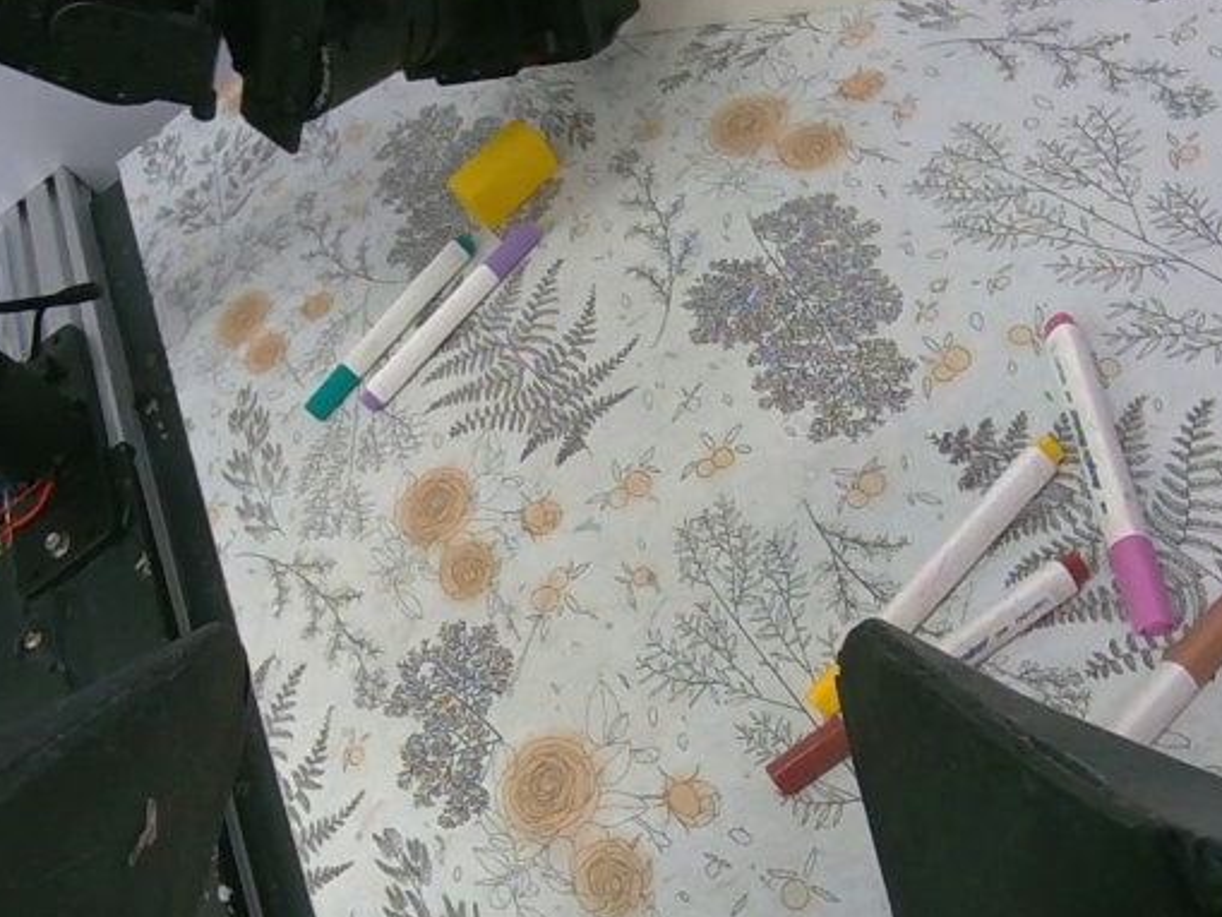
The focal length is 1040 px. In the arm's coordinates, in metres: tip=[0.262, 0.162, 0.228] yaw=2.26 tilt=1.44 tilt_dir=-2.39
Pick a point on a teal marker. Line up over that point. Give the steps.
Teal marker: at (457, 253)
Going straight down, the gripper lands at: (856, 915)
Error right in the image ≈ -0.150 m
Error up in the image ≈ 0.336 m
Image right, in the arm's axes = (cos(yaw), sin(yaw)) = (cos(2.26), sin(2.26)) = (-0.636, 0.772)
Image up, in the arm's axes = (-sin(yaw), cos(yaw)) = (-0.772, -0.636)
Move = error right × image right + error up × image up = -0.150 × (-0.636, 0.772) + 0.336 × (-0.772, -0.636) = (-0.164, -0.329) m
Target = tip + move = (0.262, 0.162) + (-0.164, -0.329) = (0.098, -0.167) m
Length of the move = √((-0.164)² + (-0.329)²) = 0.368 m
Lined up before moving (within 0.02 m)? 0.368 ≥ 0.02, so no
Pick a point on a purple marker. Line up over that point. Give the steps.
Purple marker: at (519, 241)
Going straight down, the gripper lands at: (856, 915)
Error right in the image ≈ -0.115 m
Error up in the image ≈ 0.331 m
Image right, in the arm's axes = (cos(yaw), sin(yaw)) = (cos(2.26), sin(2.26)) = (-0.636, 0.772)
Image up, in the arm's axes = (-sin(yaw), cos(yaw)) = (-0.772, -0.636)
Move = error right × image right + error up × image up = -0.115 × (-0.636, 0.772) + 0.331 × (-0.772, -0.636) = (-0.182, -0.299) m
Target = tip + move = (0.262, 0.162) + (-0.182, -0.299) = (0.080, -0.137) m
Length of the move = √((-0.182)² + (-0.299)²) = 0.350 m
Lined up before moving (within 0.02 m)? 0.350 ≥ 0.02, so no
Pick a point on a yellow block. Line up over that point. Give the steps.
Yellow block: at (512, 166)
Going straight down, the gripper lands at: (856, 915)
Error right in the image ≈ -0.110 m
Error up in the image ≈ 0.364 m
Image right, in the arm's axes = (cos(yaw), sin(yaw)) = (cos(2.26), sin(2.26)) = (-0.636, 0.772)
Image up, in the arm's axes = (-sin(yaw), cos(yaw)) = (-0.772, -0.636)
Move = error right × image right + error up × image up = -0.110 × (-0.636, 0.772) + 0.364 × (-0.772, -0.636) = (-0.211, -0.316) m
Target = tip + move = (0.262, 0.162) + (-0.211, -0.316) = (0.051, -0.154) m
Length of the move = √((-0.211)² + (-0.316)²) = 0.380 m
Lined up before moving (within 0.02 m)? 0.380 ≥ 0.02, so no
